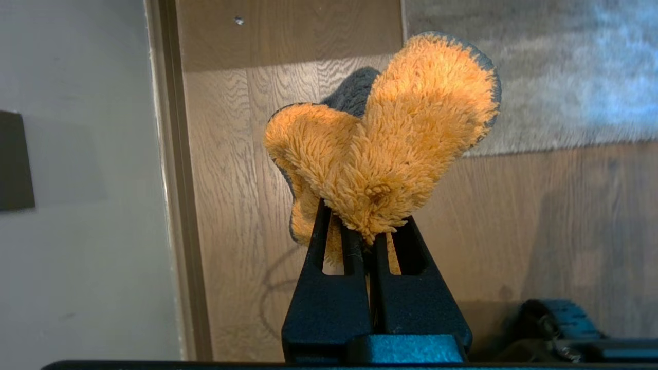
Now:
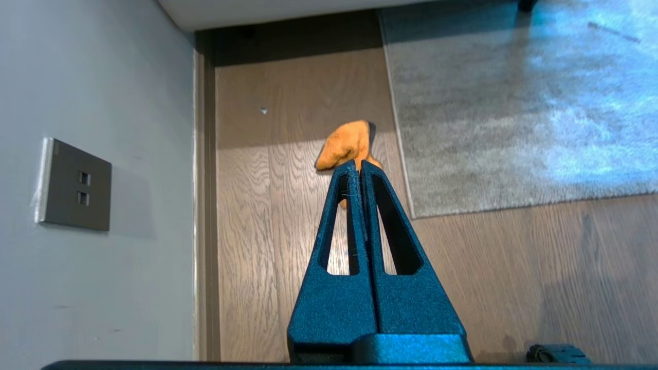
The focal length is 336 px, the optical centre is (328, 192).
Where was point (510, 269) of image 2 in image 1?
[518, 218]
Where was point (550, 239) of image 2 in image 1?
[568, 188]
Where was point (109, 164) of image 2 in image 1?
[17, 116]
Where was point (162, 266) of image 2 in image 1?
[124, 228]
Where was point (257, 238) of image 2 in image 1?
[239, 180]
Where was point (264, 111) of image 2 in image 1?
[239, 21]
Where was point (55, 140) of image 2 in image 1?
out of view
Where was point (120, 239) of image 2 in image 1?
[54, 211]
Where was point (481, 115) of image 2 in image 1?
[511, 34]
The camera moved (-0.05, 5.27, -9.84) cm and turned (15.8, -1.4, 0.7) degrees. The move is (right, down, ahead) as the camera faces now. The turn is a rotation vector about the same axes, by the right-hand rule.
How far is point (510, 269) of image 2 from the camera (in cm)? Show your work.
In image 1: (518, 218)
Lens distortion: small
Corrected for the turn = (518, 218) rotated by (-15.8, 1.4, -0.7) degrees = (542, 314)
Parallax in y = 314 - 269 = 45 px
Pixels from centre = 314 - 192 = 122 px
Depth = (focal length * move down - pixels from centre * move ahead) / parallax = (336 * 5.27 - 122 * (-9.84)) / 45 = (1770.72 - (-1200.48)) / 45 = 2971.2 / 45 = 66.0 cm
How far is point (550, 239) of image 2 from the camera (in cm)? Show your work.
In image 1: (568, 188)
Lens distortion: small
Corrected for the turn = (568, 188) rotated by (-15.8, 1.4, -0.7) degrees = (590, 280)
Parallax in y = 280 - 239 = 41 px
Pixels from centre = 280 - 192 = 88 px
Depth = (focal length * move down - pixels from centre * move ahead) / parallax = (336 * 5.27 - 88 * (-9.84)) / 41 = (1770.72 - (-865.92)) / 41 = 2636.64 / 41 = 64.3 cm
